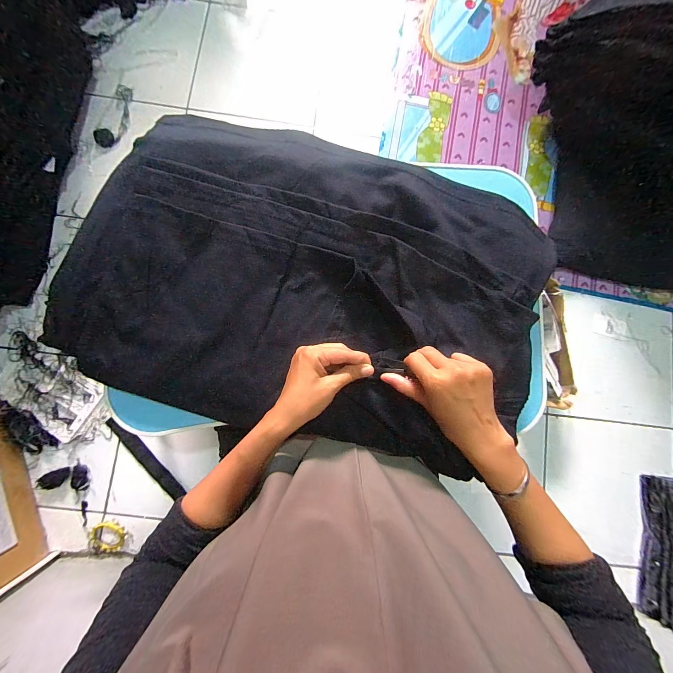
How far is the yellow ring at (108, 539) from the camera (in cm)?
57.2
